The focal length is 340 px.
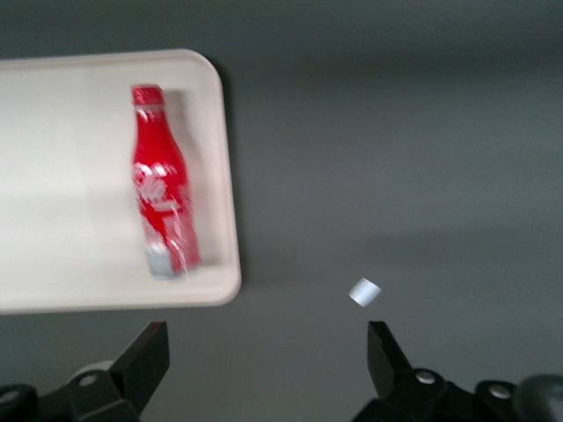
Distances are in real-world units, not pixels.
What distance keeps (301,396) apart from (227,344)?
0.117 metres

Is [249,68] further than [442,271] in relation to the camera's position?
No

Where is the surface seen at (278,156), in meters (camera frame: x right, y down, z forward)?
(-0.007, -0.058, 0.361)

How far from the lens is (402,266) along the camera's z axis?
1.269 feet

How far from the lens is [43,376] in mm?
421

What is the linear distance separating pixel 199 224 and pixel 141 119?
125mm

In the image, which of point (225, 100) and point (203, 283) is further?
point (203, 283)

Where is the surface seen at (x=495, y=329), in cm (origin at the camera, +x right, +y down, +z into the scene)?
(25.3, 14.2, 40.4)

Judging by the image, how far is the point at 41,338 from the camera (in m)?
0.409

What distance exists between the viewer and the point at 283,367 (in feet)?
1.364

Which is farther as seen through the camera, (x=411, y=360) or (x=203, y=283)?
(x=411, y=360)

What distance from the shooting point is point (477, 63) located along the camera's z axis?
0.340m

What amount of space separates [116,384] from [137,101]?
268mm

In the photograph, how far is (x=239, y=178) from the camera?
366 mm

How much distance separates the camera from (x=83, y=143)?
358 mm

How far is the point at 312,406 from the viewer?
428mm

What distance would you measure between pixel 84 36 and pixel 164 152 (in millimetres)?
151

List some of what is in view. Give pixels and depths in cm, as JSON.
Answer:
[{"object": "bottle", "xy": [164, 206], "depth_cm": 32.0}, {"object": "small pale scrap", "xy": [364, 291], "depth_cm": 39.3}]
